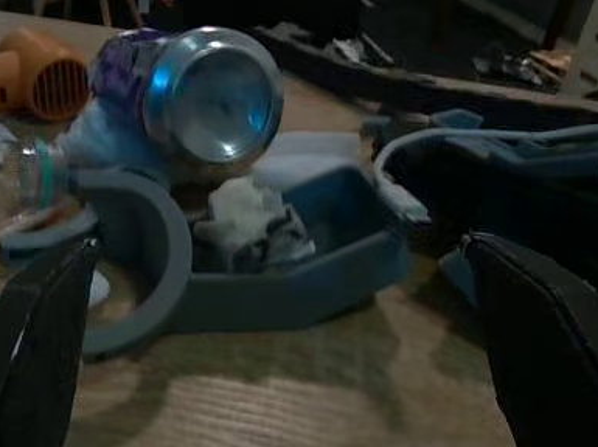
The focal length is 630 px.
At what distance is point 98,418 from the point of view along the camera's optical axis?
19.9 centimetres

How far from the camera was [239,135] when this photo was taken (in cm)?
27.5

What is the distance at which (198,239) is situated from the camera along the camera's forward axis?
23.5 centimetres

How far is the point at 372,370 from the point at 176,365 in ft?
0.23

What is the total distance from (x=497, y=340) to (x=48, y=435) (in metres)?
0.07

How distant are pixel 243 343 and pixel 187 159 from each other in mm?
84

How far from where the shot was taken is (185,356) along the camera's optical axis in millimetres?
228

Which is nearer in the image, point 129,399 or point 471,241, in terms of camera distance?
point 471,241

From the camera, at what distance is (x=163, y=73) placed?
0.25 m

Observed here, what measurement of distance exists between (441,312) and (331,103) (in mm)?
205

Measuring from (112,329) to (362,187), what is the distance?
0.11 metres

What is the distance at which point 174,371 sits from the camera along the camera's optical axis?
0.22 m

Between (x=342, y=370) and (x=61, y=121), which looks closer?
(x=342, y=370)

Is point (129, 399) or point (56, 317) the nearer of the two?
point (56, 317)

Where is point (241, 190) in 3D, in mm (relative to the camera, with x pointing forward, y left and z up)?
(246, 23, 13)

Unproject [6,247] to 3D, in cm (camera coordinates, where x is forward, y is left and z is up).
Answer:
(24.6, 11.7, -1.0)

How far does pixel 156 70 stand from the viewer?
254 millimetres

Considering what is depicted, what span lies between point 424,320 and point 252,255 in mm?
80

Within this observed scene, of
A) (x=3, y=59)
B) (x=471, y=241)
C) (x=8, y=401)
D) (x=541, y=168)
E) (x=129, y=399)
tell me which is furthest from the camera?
(x=3, y=59)

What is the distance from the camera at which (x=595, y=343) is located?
79mm

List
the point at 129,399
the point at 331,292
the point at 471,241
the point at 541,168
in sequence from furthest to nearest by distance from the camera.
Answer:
1. the point at 541,168
2. the point at 331,292
3. the point at 129,399
4. the point at 471,241

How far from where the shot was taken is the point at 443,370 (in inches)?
9.59

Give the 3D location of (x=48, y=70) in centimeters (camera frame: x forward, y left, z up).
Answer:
(33.6, 13.9, 8.5)
